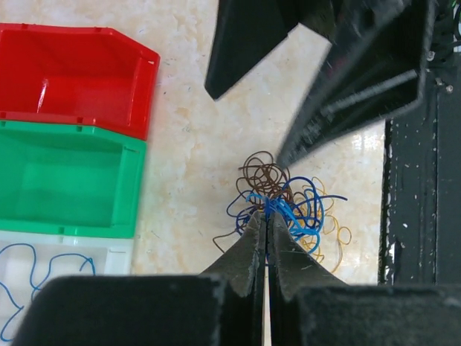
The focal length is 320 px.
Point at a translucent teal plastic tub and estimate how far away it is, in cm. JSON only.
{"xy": [50, 175], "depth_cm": 42.4}
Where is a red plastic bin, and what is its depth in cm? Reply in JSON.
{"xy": [71, 74], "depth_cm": 44.9}
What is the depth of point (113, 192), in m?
0.42
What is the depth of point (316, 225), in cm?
40.2
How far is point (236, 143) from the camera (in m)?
0.43
